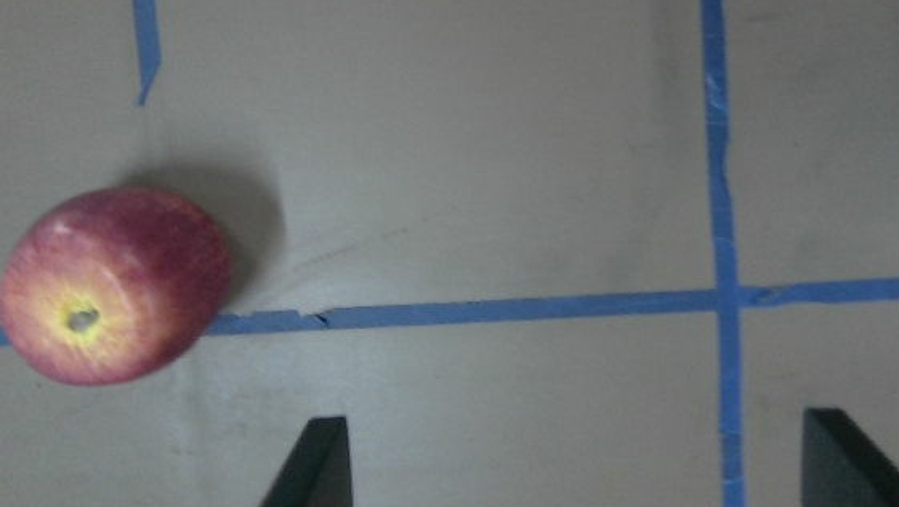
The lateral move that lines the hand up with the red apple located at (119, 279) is 15.8 cm left.
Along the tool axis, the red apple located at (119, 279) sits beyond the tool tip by 11.3 cm.
